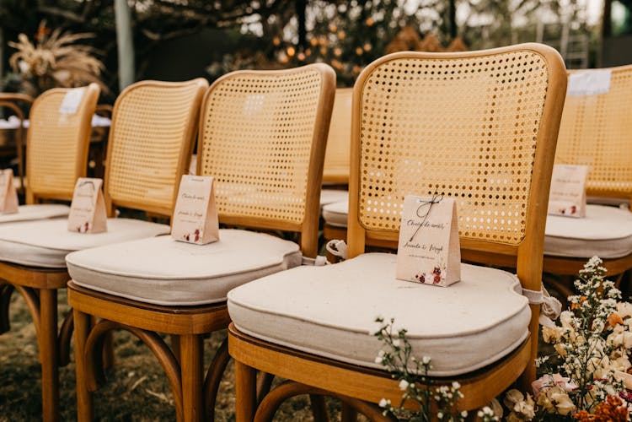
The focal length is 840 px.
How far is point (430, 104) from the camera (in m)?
1.663
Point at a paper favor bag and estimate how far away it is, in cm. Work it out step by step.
Pixel: (429, 241)
Endpoints: (428, 197), (430, 284)
Size in the image = sqrt((430 - 428)**2 + (284 - 197)**2) = 87 px
Actual size ~ 14.9 cm
Distance = focal length * actual size / size in the image = 840 * 14.9 / 87 = 143.9 cm
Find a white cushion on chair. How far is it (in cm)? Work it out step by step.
Pixel: (377, 291)
Endpoints: (228, 304), (529, 319)
Size in the image = sqrt((529 - 228)**2 + (319 - 304)**2) = 301 px
Actual size ~ 48.0 cm
Distance = focal length * actual size / size in the image = 840 * 48.0 / 301 = 134.0 cm
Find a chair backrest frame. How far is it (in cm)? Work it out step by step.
Pixel: (275, 143)
Endpoints: (267, 229), (269, 72)
Size in the image = sqrt((269 - 267)**2 + (229 - 72)**2) = 157 px
Actual size ~ 35.6 cm
Distance = focal length * actual size / size in the image = 840 * 35.6 / 157 = 190.5 cm
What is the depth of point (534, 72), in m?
1.540
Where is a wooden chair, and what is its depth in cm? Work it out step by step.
Pixel: (498, 219)
Endpoints: (268, 419), (541, 46)
Size in the image = sqrt((541 - 268)**2 + (419 - 46)**2) = 462 px
Actual size ~ 83.2 cm
Distance = focal length * actual size / size in the image = 840 * 83.2 / 462 = 151.3 cm
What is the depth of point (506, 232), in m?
1.560
